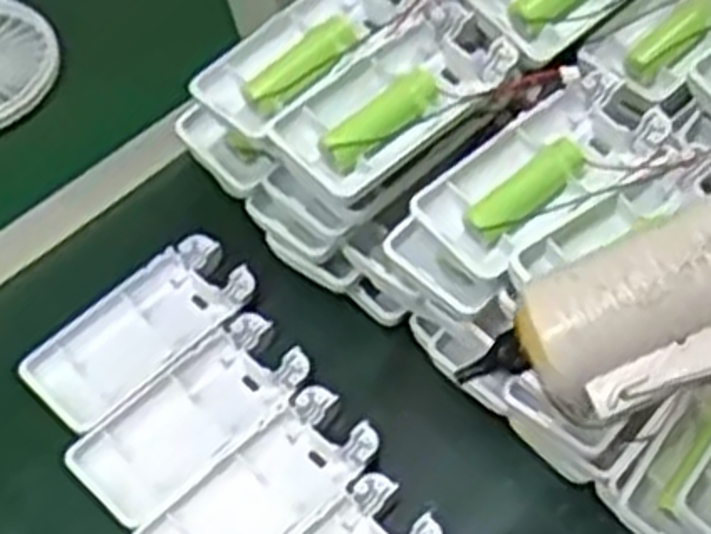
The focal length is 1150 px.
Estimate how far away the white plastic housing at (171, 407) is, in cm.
45.1
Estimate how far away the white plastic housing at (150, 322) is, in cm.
47.4
